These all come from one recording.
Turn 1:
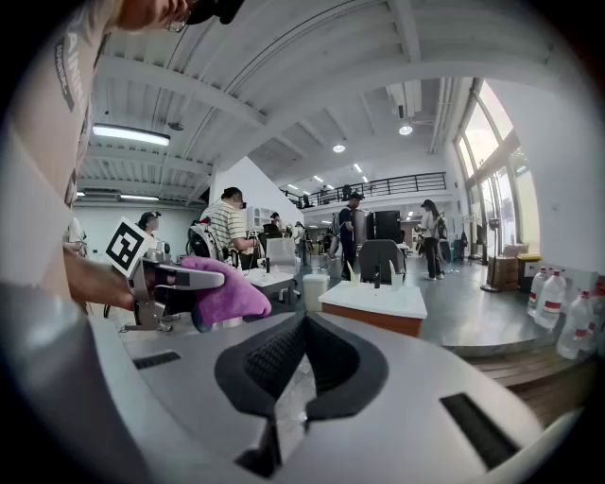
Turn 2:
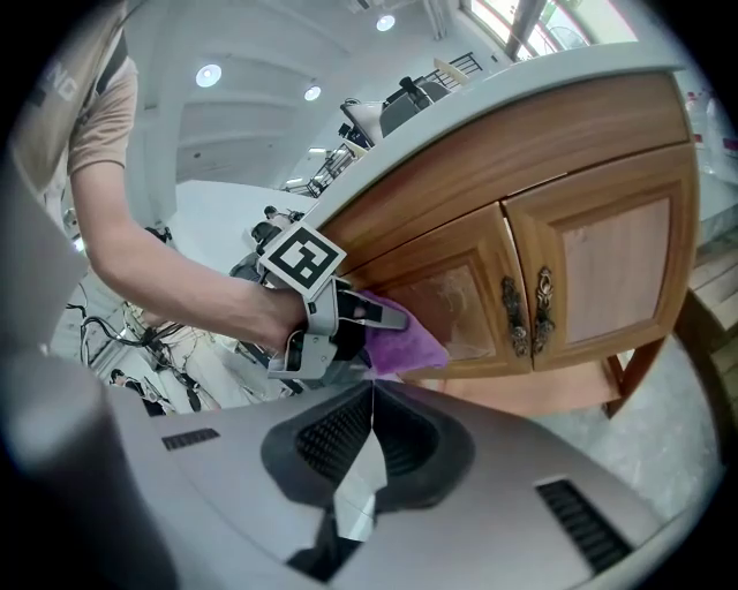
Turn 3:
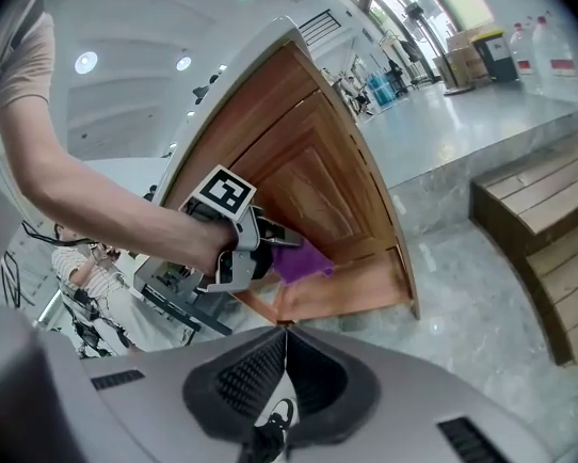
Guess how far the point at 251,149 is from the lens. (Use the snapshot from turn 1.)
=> 2.04 m
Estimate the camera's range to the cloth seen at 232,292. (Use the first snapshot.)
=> 0.21 m
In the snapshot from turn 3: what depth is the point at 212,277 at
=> 0.20 m
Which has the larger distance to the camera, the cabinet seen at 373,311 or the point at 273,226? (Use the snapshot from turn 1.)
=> the point at 273,226
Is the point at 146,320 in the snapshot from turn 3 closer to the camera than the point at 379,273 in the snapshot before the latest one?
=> nope
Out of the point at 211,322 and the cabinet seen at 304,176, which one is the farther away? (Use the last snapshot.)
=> the point at 211,322
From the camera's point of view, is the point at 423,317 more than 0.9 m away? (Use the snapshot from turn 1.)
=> nope
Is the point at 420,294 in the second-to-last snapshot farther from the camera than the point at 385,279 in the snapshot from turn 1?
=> nope
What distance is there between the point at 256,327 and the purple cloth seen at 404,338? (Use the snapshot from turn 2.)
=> 0.18 m
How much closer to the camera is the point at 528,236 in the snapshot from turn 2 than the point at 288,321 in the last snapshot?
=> 0.56 m
